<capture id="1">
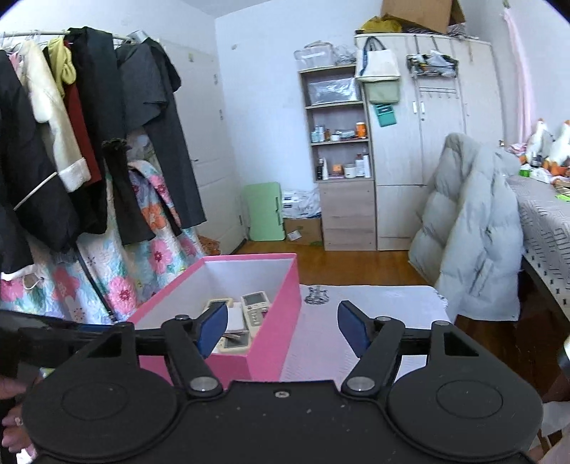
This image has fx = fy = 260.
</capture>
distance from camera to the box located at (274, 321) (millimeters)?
About 330 millimeters

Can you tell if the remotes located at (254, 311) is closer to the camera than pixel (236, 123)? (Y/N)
Y

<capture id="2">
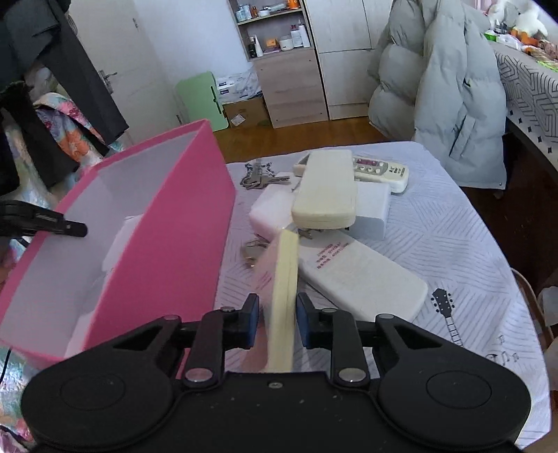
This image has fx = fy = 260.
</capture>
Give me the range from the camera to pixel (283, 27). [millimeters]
About 1440 millimeters

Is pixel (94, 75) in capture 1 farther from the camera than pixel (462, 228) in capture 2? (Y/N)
Y

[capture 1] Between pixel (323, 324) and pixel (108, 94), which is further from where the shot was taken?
Pixel (108, 94)

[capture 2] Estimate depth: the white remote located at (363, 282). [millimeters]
About 179 millimeters

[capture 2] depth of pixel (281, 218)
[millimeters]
About 238 millimeters

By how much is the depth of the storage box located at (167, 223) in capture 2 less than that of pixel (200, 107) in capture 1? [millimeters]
1821 millimeters

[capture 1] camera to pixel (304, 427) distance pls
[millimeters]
About 45 millimeters

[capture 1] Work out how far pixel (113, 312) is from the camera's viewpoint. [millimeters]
About 882 millimeters

